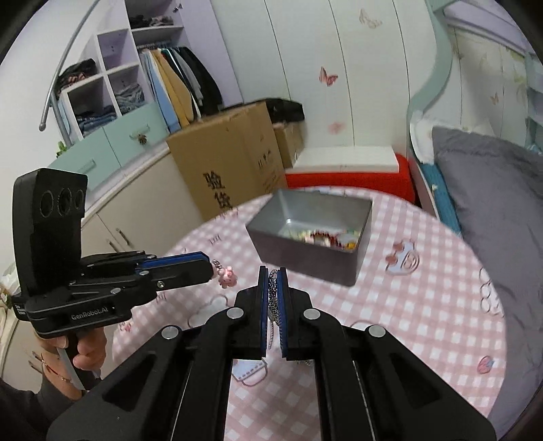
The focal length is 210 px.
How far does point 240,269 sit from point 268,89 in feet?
4.352

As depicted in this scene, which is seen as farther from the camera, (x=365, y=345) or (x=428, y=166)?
(x=428, y=166)

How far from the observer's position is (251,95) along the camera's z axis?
1.279 m

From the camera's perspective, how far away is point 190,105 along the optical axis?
1032 mm

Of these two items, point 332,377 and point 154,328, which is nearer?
point 332,377

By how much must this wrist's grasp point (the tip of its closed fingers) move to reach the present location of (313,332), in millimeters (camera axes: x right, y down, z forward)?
(15, 7, -58)

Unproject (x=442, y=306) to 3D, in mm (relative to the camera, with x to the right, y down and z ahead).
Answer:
(200, 99, 168)

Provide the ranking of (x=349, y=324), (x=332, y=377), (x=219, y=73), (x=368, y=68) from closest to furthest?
(x=332, y=377), (x=349, y=324), (x=368, y=68), (x=219, y=73)

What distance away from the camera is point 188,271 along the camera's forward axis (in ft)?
0.438

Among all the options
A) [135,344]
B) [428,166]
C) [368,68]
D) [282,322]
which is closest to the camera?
[282,322]

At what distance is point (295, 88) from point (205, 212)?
973 millimetres

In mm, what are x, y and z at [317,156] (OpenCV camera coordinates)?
(295, -402, 1264)

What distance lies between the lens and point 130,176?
0.814 meters

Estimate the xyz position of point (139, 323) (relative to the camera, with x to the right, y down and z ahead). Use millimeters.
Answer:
(-207, 162, 255)

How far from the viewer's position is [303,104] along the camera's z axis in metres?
1.219

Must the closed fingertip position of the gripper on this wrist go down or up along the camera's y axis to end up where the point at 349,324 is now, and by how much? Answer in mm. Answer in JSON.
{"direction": "down", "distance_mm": 76}

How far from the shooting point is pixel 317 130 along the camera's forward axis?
131.1 cm

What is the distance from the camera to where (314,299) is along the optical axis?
23.5 centimetres

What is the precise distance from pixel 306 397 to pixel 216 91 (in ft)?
4.949

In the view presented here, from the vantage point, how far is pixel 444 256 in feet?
0.705

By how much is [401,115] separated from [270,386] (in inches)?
56.56

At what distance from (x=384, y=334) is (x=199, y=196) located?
113.9 centimetres

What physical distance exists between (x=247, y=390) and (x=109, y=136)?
3.594 ft

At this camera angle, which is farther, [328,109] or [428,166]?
[328,109]

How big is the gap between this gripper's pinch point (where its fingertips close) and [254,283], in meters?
0.157

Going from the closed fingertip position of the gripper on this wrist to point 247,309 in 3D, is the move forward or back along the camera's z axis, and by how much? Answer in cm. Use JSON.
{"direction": "back", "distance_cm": 4.5}

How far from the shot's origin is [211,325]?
0.070 metres
